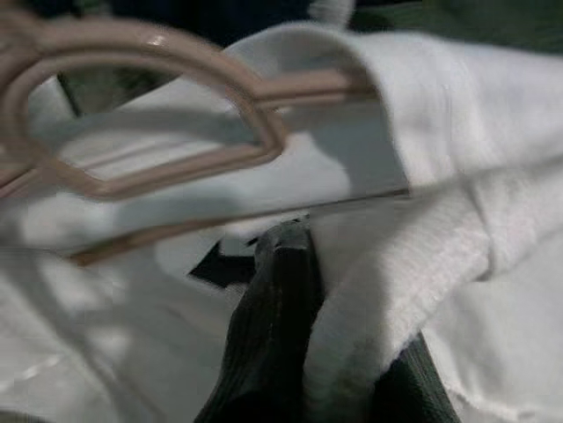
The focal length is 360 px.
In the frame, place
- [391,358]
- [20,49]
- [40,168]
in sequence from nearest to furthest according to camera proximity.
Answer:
[391,358] < [20,49] < [40,168]

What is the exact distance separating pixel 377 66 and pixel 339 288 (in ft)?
0.177

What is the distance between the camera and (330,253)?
0.071 m

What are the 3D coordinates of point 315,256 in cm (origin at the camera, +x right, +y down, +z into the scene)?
(0.7, 1.0, 7.2)

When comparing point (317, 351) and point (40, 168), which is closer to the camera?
point (317, 351)

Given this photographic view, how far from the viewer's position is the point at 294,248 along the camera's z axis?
0.071 metres

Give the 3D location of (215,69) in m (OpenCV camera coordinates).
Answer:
(-0.018, -0.037, 0.096)

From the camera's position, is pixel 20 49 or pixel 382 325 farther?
pixel 20 49

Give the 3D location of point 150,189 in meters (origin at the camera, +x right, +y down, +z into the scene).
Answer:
(-0.053, -0.007, 0.143)

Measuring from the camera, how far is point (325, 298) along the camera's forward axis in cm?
6.5

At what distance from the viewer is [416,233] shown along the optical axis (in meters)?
0.060

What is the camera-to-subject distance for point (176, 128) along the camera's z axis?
0.128 m

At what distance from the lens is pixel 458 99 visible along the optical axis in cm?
9.2

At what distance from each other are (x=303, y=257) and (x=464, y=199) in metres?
0.032

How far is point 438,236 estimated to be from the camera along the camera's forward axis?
0.059m

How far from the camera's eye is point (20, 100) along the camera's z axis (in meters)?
0.097

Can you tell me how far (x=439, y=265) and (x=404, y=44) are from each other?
0.056 meters

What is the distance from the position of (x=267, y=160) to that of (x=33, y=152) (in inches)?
3.15

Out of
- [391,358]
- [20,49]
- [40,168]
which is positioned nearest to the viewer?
[391,358]

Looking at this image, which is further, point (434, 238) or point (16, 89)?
point (16, 89)

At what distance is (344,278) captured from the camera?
0.063 metres

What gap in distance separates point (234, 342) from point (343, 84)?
2.69 inches

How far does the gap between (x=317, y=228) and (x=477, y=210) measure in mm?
32
